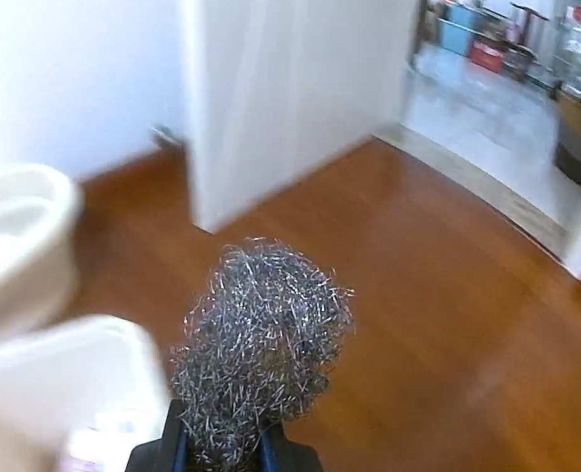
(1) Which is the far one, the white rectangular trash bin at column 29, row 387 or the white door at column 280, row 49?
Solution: The white door.
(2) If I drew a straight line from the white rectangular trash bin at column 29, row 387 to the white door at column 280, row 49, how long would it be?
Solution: Around 70.4cm.
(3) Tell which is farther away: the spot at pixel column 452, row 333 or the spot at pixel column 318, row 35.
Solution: The spot at pixel column 318, row 35.
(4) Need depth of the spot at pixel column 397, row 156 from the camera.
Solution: Around 120.4cm.
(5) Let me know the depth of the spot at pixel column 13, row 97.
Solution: Around 56.3cm.
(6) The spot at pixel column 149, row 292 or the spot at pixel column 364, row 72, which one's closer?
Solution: The spot at pixel column 149, row 292.
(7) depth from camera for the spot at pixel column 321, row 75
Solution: Around 86.6cm.
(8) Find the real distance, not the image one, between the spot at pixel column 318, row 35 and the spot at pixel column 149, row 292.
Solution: Around 65.3cm.
